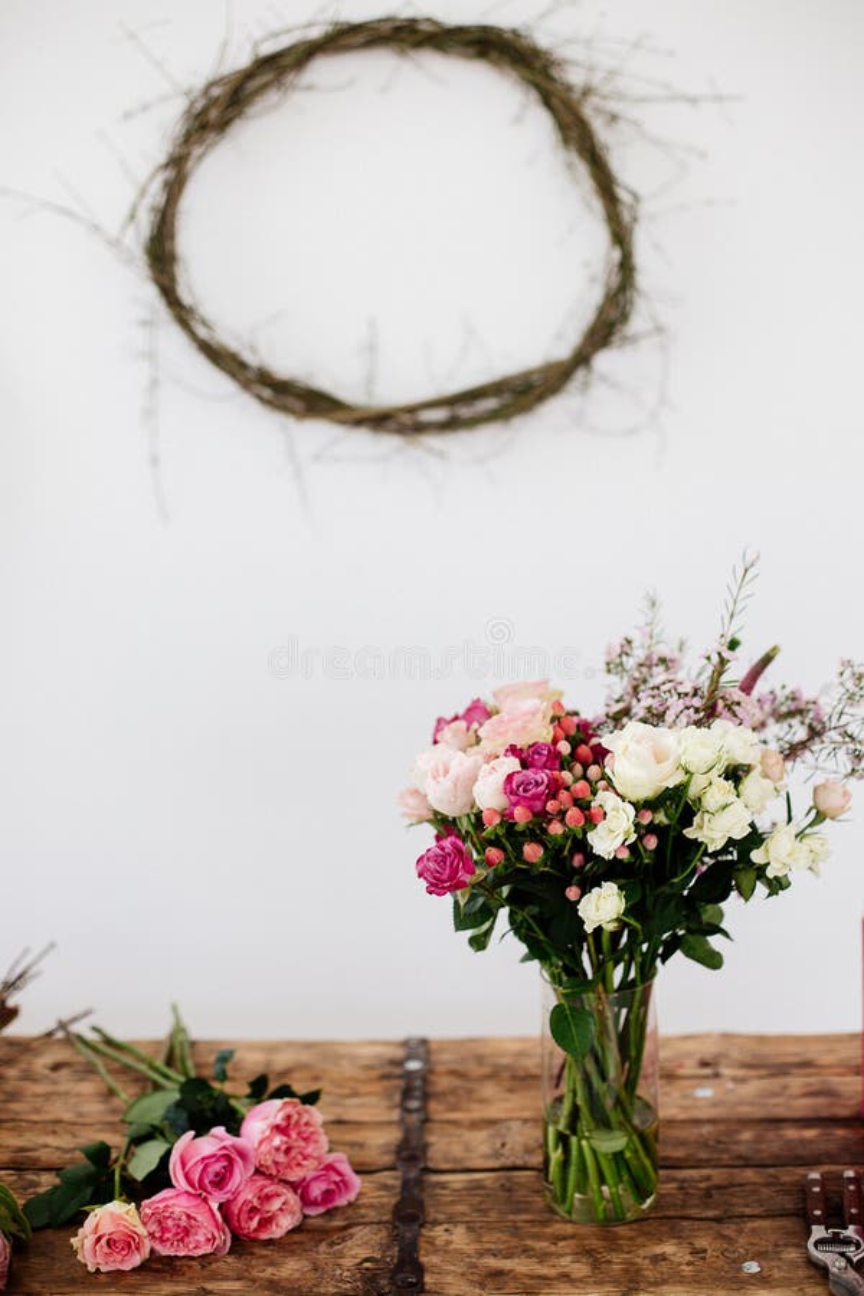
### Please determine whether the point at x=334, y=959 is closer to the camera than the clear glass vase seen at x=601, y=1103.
No.

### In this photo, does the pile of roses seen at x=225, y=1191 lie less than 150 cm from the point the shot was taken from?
No.

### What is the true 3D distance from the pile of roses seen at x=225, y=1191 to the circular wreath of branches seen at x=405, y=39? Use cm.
roughly 143.1 cm

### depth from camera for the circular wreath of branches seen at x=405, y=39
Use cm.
Depth: 239.7 cm.

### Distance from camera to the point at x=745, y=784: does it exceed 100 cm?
Yes.

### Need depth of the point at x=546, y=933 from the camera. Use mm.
Estimated at 1879 mm.

